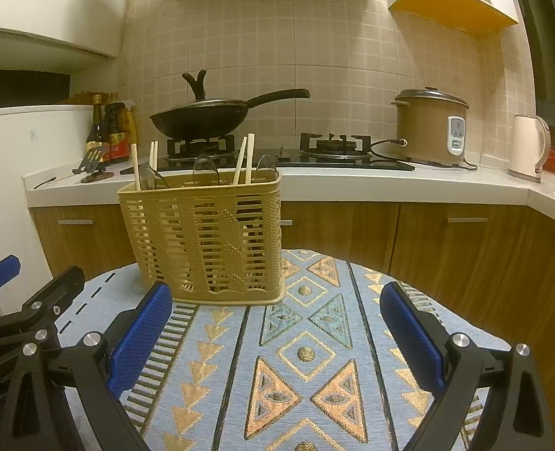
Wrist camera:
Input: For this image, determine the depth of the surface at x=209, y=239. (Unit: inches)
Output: 10.3 in
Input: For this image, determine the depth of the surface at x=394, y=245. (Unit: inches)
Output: 21.0 in
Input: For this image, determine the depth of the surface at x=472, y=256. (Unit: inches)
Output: 21.5 in
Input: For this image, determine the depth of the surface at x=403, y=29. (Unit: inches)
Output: 31.2 in
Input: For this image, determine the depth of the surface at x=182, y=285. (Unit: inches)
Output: 11.4 in
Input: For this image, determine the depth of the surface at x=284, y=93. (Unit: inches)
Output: 23.7 in
